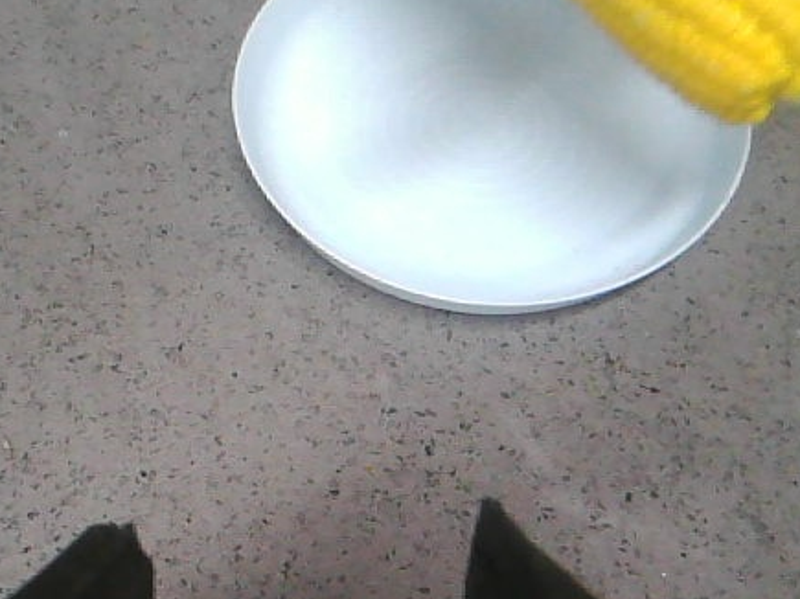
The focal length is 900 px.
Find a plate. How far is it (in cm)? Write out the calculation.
Position in the image: (473, 151)
Opposite edges: (241, 148), (747, 148)
Size in pixels = 747 − 241 = 506 px
Real size ≈ 17.6 cm
Depth = focal length × real size ÷ size in pixels = 900 × 17.6 ÷ 506 = 31.3 cm
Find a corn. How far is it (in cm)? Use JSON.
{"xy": [738, 48], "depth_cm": 23.0}
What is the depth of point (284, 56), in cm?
34.8
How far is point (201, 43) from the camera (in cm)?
36.9
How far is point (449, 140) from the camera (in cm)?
33.9
